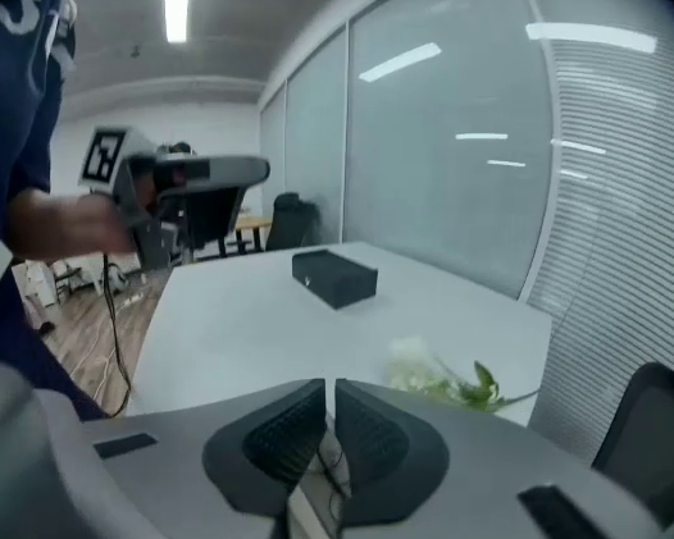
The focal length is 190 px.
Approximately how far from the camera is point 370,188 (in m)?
1.061

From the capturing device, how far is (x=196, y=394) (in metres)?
0.210

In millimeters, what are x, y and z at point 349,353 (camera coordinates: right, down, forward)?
(23, 150, 324)

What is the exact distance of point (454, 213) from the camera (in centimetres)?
71.9

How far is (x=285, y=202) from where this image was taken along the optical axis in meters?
1.581

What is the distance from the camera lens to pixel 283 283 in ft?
1.905

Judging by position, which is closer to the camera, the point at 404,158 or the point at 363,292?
the point at 363,292

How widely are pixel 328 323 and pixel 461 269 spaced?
64.1cm

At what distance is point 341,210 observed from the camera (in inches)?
51.33

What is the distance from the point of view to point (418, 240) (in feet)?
2.916

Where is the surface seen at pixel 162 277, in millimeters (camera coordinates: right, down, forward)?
(-2407, 59, 2107)

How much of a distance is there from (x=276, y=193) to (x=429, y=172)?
6.558 ft

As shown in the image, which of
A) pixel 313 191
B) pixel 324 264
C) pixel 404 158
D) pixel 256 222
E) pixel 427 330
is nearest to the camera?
pixel 427 330

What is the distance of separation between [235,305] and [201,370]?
0.211 metres

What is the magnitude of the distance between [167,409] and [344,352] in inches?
11.75

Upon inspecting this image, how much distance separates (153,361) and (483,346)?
659 millimetres

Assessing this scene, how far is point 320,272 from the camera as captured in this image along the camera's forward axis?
498 millimetres

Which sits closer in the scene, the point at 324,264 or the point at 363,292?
the point at 363,292

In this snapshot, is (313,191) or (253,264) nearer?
(253,264)

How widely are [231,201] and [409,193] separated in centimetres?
87.2

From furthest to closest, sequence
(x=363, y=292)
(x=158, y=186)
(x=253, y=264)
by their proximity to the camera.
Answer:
1. (x=253, y=264)
2. (x=363, y=292)
3. (x=158, y=186)

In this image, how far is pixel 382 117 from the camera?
2.865 feet

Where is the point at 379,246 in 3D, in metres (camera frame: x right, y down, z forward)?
(0.246, -0.134, 1.104)
